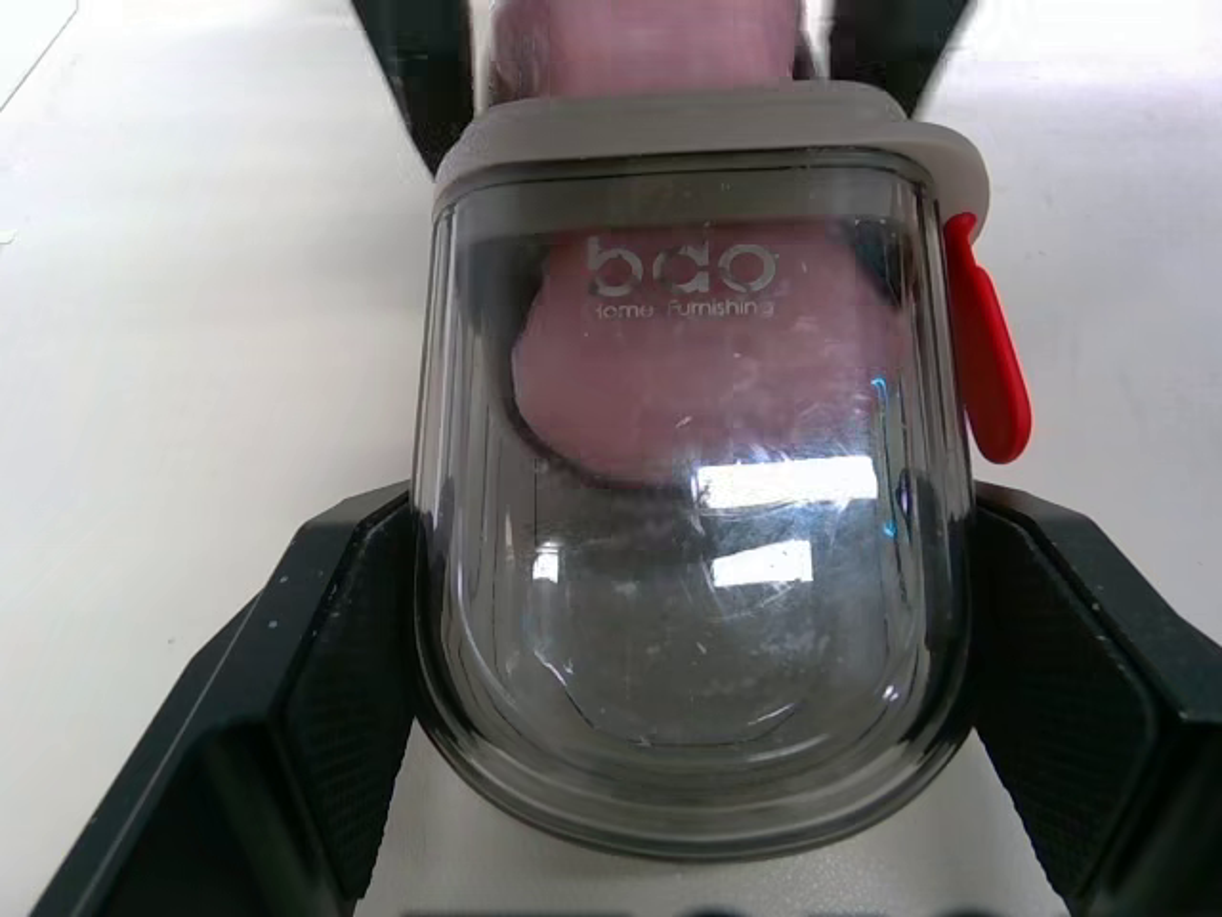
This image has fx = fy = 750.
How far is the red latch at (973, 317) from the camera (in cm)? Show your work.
Actual span ~ 3.2 cm
Endpoints: (947, 222), (1013, 461)
Span in pixels = sqrt((1013 - 947)**2 + (461 - 222)**2) = 248 px
Distance from the camera = focal length * actual span / span in pixels = 750 * 3.2 / 248 = 9.7 cm
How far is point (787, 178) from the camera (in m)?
0.085
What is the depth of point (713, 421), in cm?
8.3
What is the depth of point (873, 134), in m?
0.088
